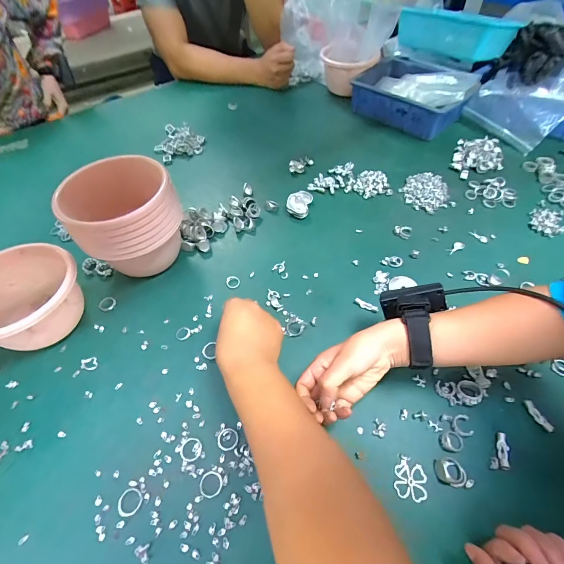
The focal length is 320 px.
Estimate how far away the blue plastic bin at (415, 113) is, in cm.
76.2
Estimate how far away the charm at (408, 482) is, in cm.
33.2
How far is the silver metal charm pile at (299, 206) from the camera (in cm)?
59.9
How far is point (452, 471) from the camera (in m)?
0.329
